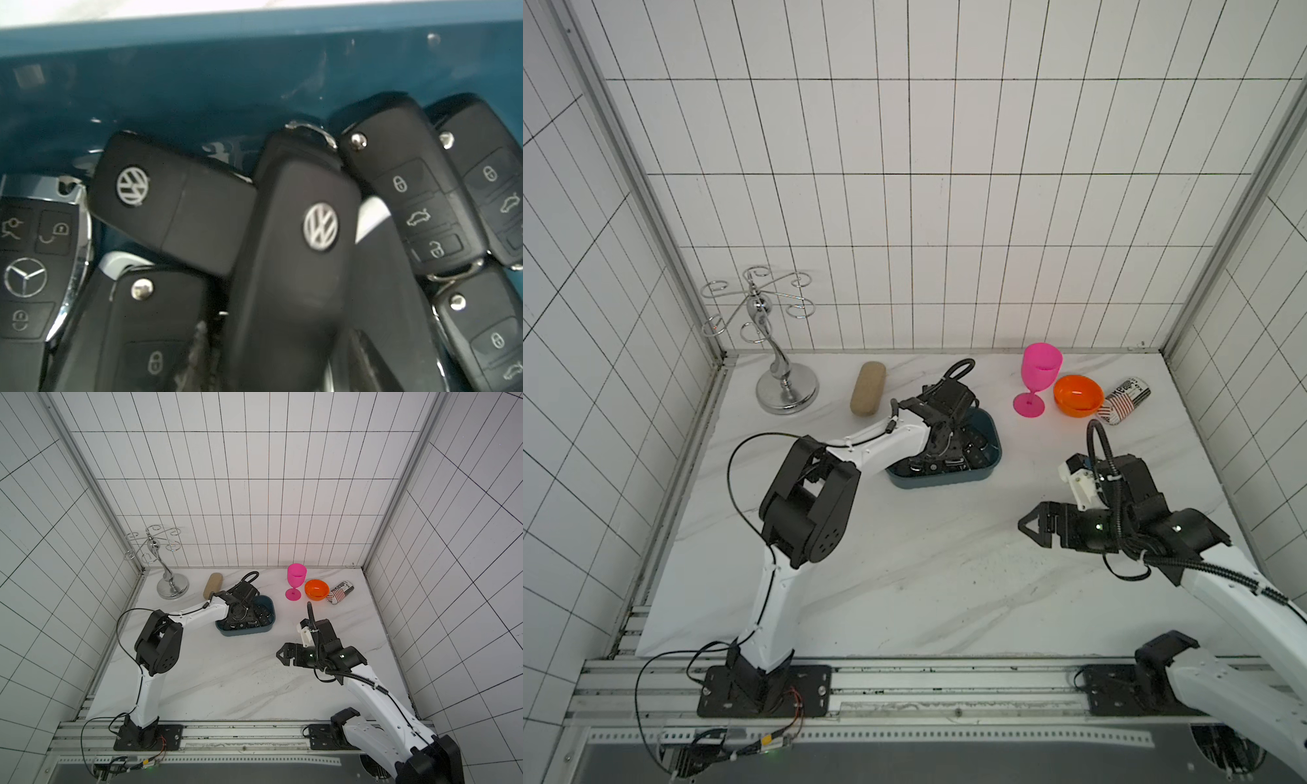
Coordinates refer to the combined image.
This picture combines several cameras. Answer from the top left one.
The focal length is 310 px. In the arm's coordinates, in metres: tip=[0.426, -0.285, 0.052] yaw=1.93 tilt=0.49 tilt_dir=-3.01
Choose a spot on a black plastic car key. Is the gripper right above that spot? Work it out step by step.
Black plastic car key: at (292, 273)
Spot straight below the gripper: (266, 342)
Gap right in the image ≈ 0.006 m
Gap up in the image ≈ 0.024 m
Image right, in the arm's axes = (cos(yaw), sin(yaw)) = (cos(1.93), sin(1.93)) = (-0.352, 0.936)
Image up, in the arm's axes = (-sin(yaw), cos(yaw)) = (-0.936, -0.352)
Move = gap right * image right + gap up * image up = 0.006 * (-0.352, 0.936) + 0.024 * (-0.936, -0.352) = (-0.025, -0.003) m
New position = tip + move = (0.426, -0.285) + (-0.025, -0.003) = (0.401, -0.288) m
Distance to move = sqrt((-0.025)^2 + (-0.003)^2) = 0.025 m
Lined up (within 0.02 m)? 0.025 >= 0.02, so no
